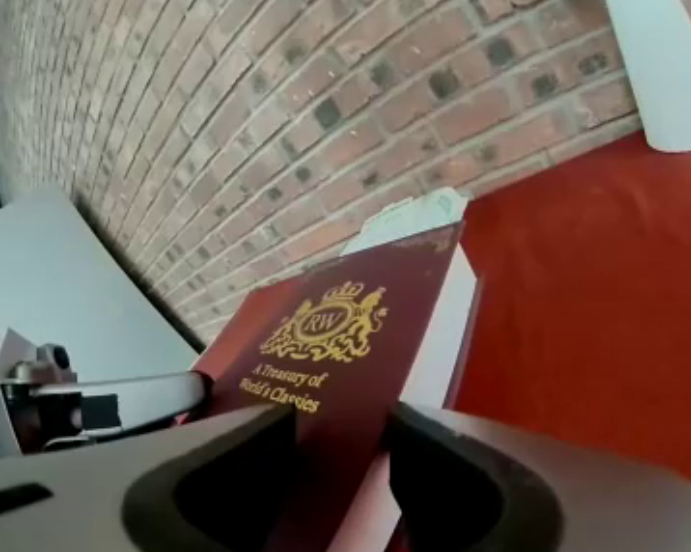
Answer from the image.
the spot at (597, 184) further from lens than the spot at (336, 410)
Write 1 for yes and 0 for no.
1
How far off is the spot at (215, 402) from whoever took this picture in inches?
6.5 inches
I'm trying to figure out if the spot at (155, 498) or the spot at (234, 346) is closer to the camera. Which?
The spot at (155, 498)
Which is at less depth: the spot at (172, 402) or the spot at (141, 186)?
The spot at (172, 402)
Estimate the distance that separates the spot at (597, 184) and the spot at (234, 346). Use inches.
23.3 inches
